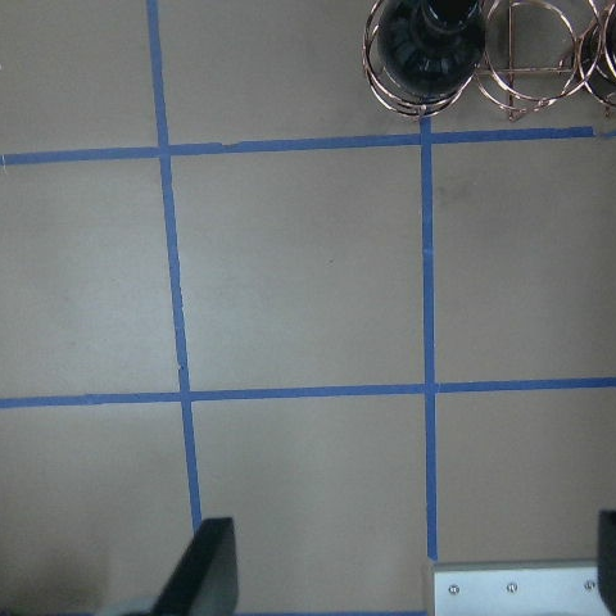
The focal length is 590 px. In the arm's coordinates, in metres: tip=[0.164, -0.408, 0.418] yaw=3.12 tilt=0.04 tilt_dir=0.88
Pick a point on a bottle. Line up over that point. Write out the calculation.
Bottle: at (412, 25)
Where the gripper would land: (393, 312)
Gap right in the picture ≈ 0.012 m
Gap up in the picture ≈ 0.204 m
Picture right, in the arm's axes = (cos(yaw), sin(yaw)) = (cos(3.12), sin(3.12)) = (-1.000, 0.022)
Picture up, in the arm's axes = (-sin(yaw), cos(yaw)) = (-0.022, -1.000)
Move = gap right × picture right + gap up × picture up = 0.012 × (-1.000, 0.022) + 0.204 × (-0.022, -1.000) = (-0.016, -0.204) m
New position = tip + move = (0.164, -0.408) + (-0.016, -0.204) = (0.148, -0.612) m
Length of the move = √((-0.016)² + (-0.204)²) = 0.205 m
Lined up to begin with (within 0.02 m)? 0.205 ≥ 0.02, so no
